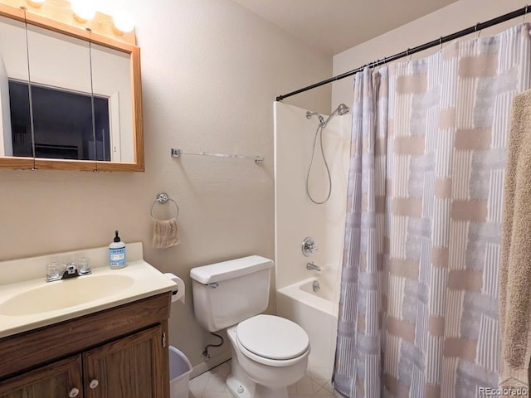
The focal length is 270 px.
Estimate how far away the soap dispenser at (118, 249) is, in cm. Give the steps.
Opposite edges: (116, 230), (118, 268)
Real size: about 19.0 cm
Size in pixels = sqrt((118 - 116)^2 + (268 - 230)^2) = 38 px
Distance = focal length * real size / size in pixels = 270 * 19.0 / 38 = 135.0 cm
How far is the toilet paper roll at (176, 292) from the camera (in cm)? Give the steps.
Opposite edges: (172, 273), (180, 302)
Real size: about 15.0 cm
Size in pixels = sqrt((180 - 172)^2 + (302 - 273)^2) = 30 px
Distance = focal length * real size / size in pixels = 270 * 15.0 / 30 = 135.0 cm
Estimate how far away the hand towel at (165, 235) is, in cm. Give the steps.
Opposite edges: (165, 219), (165, 248)
Real size: about 16.1 cm
Size in pixels = 248 - 219 = 29 px
Distance = focal length * real size / size in pixels = 270 * 16.1 / 29 = 149.9 cm
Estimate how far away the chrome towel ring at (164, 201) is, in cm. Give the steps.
Opposite edges: (150, 209), (179, 209)
Real size: about 16.9 cm
Size in pixels = 179 - 150 = 29 px
Distance = focal length * real size / size in pixels = 270 * 16.9 / 29 = 157.3 cm
